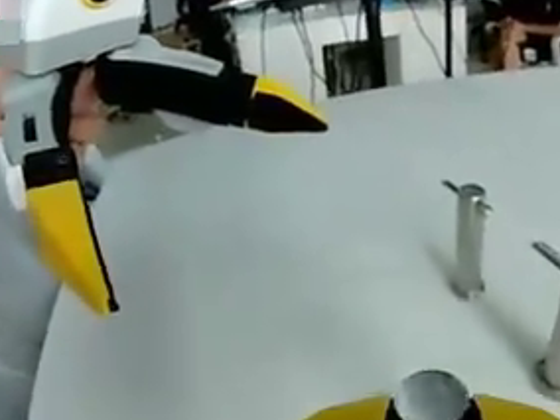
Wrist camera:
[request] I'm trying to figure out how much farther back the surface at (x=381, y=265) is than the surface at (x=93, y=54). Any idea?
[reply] That's about 5.1 cm.
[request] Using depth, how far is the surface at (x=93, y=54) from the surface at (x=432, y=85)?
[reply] 49.4 cm or so.
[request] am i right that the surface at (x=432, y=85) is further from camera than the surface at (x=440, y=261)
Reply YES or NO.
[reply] YES
